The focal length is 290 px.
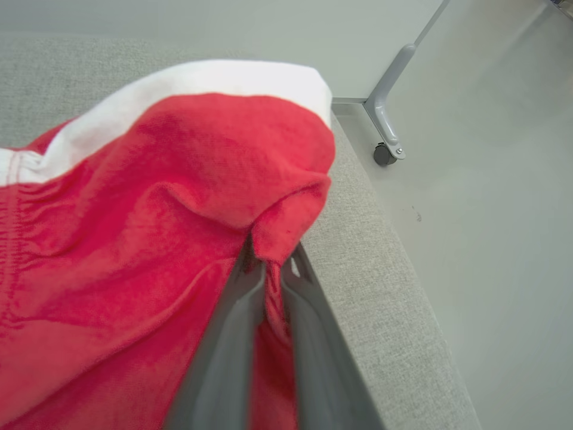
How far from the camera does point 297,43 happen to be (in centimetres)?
59.1

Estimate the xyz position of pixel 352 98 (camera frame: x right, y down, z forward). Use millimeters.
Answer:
(171, -302, 782)

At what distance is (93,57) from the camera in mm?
204

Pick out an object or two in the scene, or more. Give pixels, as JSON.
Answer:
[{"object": "red garment", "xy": [89, 239]}]

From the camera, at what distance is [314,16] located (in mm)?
552

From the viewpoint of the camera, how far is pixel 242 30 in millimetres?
529

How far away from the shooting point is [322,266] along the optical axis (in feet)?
0.603

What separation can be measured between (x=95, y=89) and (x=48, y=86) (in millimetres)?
28

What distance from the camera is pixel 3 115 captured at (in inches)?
6.03

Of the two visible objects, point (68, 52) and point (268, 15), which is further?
point (268, 15)

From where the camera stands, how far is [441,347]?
0.191m

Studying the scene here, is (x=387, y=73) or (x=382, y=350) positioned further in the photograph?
(x=387, y=73)

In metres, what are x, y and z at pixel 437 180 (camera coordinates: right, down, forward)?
(0.358, -0.081, 0.730)

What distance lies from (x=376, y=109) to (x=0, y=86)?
789 mm

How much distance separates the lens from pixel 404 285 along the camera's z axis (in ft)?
0.675

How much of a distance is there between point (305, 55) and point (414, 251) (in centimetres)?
45.8

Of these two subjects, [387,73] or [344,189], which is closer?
[344,189]

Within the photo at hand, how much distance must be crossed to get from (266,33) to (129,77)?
0.429 metres
